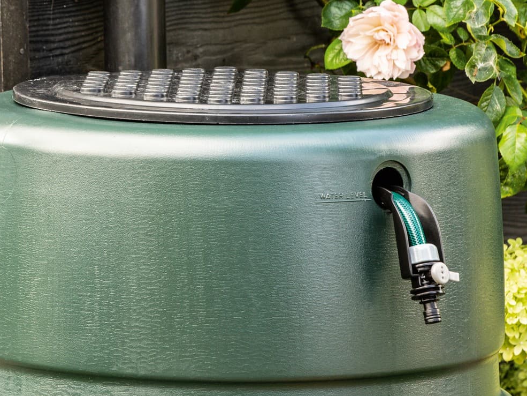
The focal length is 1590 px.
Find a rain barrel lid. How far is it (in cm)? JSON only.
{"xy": [223, 97], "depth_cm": 154.1}
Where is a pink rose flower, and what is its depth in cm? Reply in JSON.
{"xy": [383, 42], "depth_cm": 187.4}
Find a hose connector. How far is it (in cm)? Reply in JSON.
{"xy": [418, 247], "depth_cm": 138.8}
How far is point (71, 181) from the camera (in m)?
1.451
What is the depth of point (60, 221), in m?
1.453
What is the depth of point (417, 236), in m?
1.398
